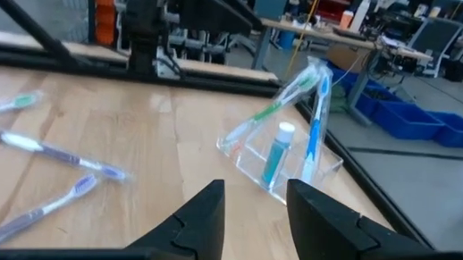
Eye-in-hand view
required lateral move for the teal white-capped tube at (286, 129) - right
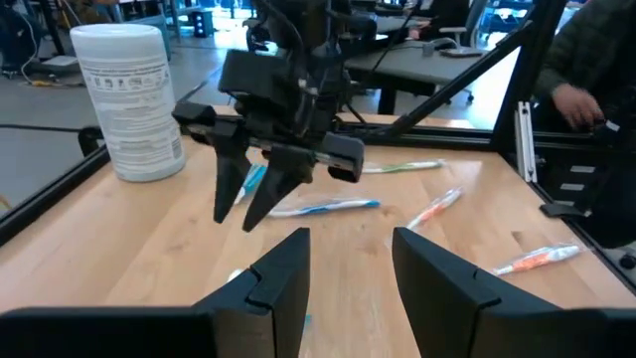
required lateral move for the tall whitish canister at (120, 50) - left
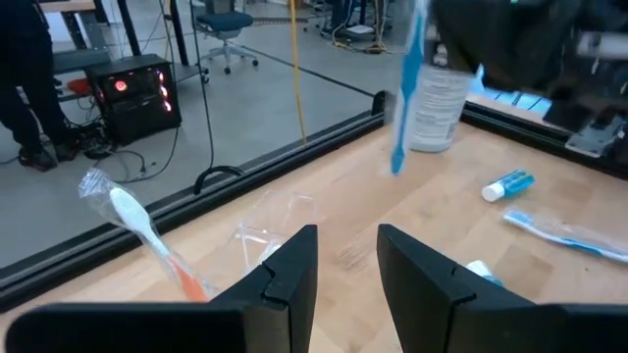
required lateral move for the white cap at (494, 191) - right
